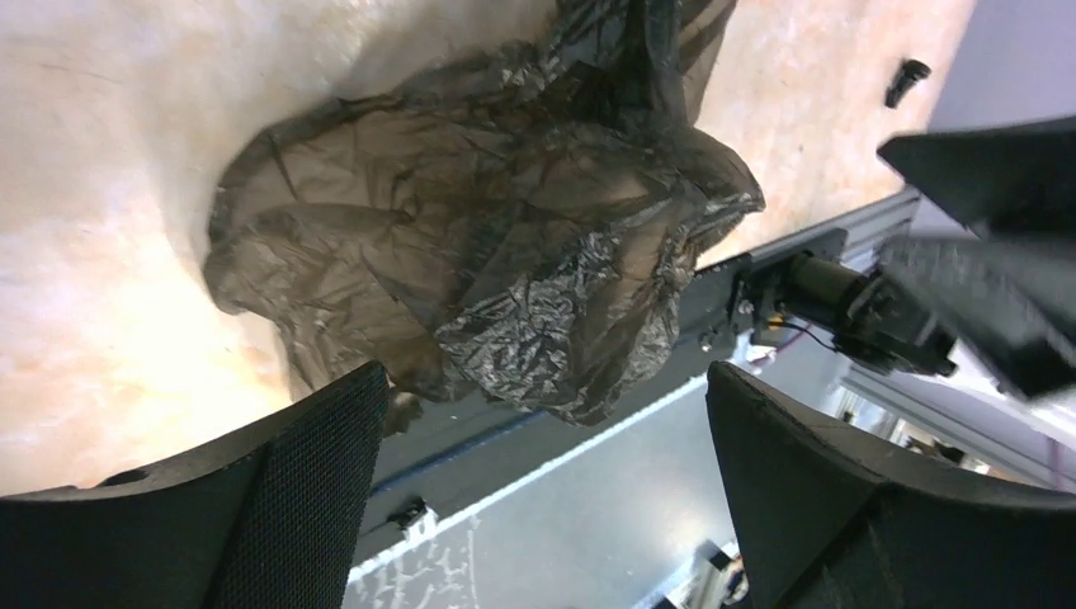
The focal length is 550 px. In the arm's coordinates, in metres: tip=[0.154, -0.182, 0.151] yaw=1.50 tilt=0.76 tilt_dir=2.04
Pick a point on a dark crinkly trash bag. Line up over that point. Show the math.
Dark crinkly trash bag: pixel (465, 225)
Spot straight below the gripper: (511, 349)
Offset right in the picture ≈ 0.007 m (measured in the arm's xy plane; from this camera angle, the point appears left of the landing spot)
Offset up in the picture ≈ 0.028 m
Picture right, in the arm's axes = (cos(yaw), sin(yaw)) = (cos(1.50), sin(1.50)) = (0.071, 0.997)
Picture up, in the arm's axes = (-sin(yaw), cos(yaw)) = (-0.997, 0.071)
Move = offset right · picture right + offset up · picture up = 0.007 · (0.071, 0.997) + 0.028 · (-0.997, 0.071) = (-0.027, 0.009) m
Goal = tip + move = (0.154, -0.182) + (-0.027, 0.009) = (0.127, -0.173) m
Distance to move = √((-0.027)² + 0.009²) = 0.028 m
Lined up before moving (within 0.02 m)? 0.028 ≥ 0.02, so no
